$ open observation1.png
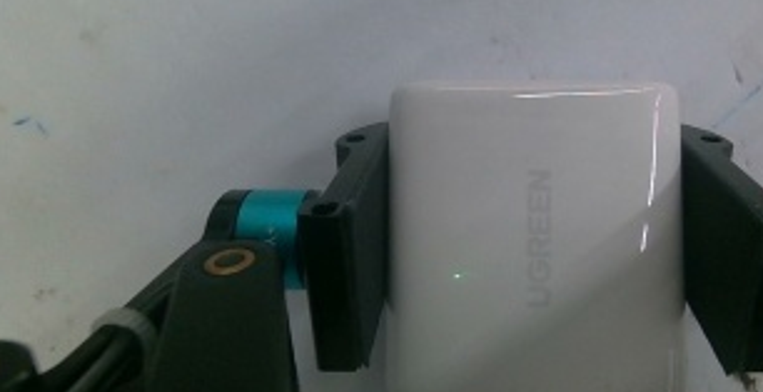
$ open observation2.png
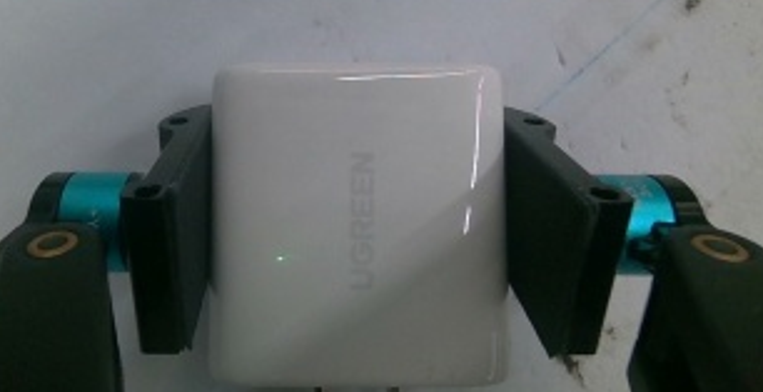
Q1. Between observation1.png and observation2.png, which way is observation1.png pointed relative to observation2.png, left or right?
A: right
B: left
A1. B: left

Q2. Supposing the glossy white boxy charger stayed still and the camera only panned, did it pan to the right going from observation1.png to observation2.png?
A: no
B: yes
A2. B: yes

